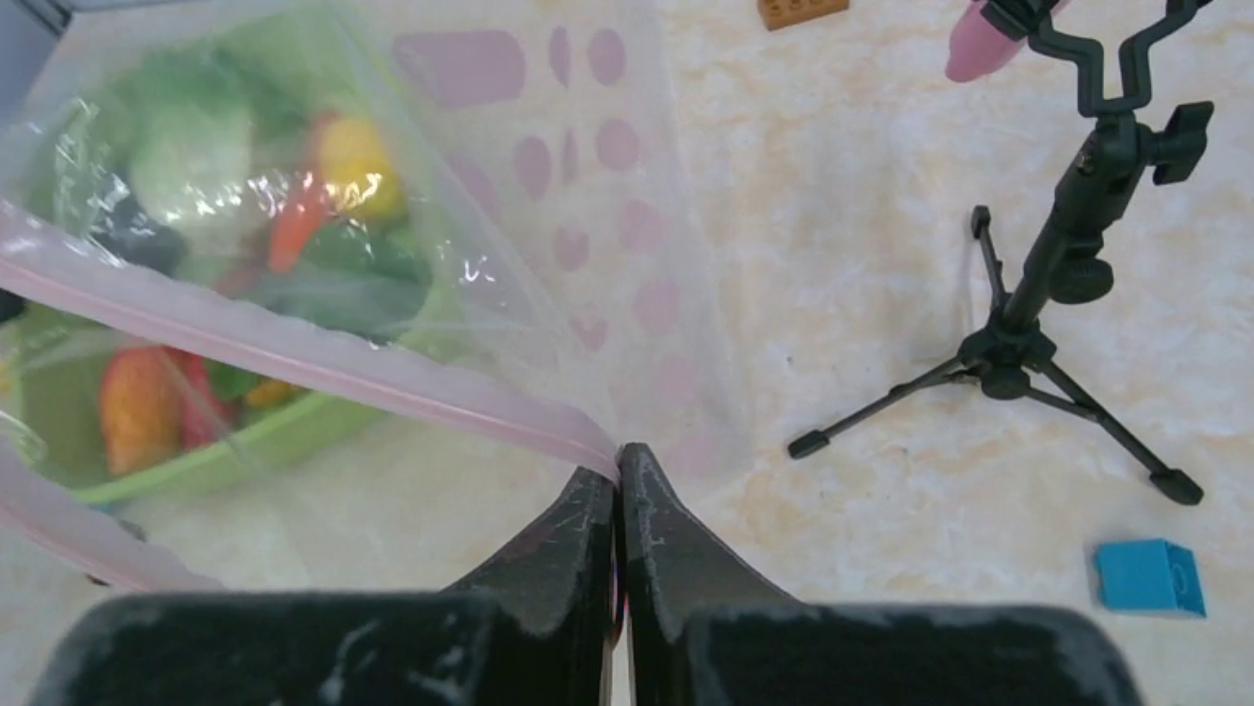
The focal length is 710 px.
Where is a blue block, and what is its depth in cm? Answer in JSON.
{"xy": [1147, 569], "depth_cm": 32.5}
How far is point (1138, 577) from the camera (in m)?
0.327
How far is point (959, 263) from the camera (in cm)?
43.5
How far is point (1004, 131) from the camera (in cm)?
47.1
